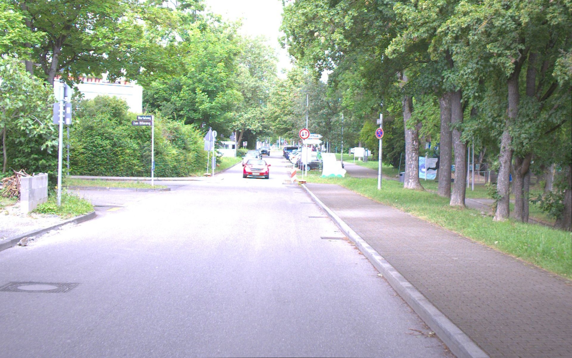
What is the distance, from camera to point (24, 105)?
24.4 meters

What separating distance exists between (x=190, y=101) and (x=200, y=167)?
50.7 feet

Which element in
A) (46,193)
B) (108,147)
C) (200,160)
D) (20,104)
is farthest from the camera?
(200,160)

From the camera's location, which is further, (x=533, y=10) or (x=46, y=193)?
(x=46, y=193)

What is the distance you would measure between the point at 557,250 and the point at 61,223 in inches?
403

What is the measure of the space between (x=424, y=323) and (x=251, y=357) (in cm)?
234

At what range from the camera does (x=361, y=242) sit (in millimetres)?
18357

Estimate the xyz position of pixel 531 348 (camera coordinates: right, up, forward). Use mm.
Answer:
(1873, -1295, 7711)

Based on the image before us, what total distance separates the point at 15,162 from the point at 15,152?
263 mm

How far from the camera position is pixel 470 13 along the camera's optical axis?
18677 millimetres

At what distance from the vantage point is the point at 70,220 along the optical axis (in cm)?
2094

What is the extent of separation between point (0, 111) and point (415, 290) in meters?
15.8

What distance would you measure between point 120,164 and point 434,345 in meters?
45.8

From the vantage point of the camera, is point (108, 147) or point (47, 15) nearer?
point (47, 15)

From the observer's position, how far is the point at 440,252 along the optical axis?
1536 centimetres

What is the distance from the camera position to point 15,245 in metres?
15.8

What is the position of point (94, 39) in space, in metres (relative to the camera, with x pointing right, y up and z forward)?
(-7.20, 5.12, 38.79)

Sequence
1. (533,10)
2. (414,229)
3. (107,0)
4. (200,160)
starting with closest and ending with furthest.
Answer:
(533,10)
(414,229)
(107,0)
(200,160)

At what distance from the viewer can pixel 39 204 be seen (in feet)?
71.9

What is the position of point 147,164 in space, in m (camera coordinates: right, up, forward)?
(-7.39, 0.58, 55.08)

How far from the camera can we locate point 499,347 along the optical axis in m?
7.74

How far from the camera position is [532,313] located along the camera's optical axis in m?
9.41

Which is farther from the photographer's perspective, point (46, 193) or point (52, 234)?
point (46, 193)
